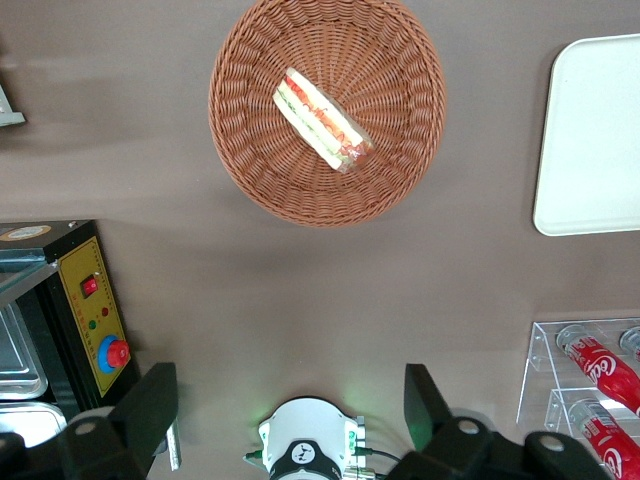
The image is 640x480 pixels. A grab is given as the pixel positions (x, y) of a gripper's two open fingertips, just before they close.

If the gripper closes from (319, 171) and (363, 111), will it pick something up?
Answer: Yes

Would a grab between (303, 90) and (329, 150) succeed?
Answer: No

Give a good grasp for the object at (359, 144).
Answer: [[298, 146], [336, 93]]

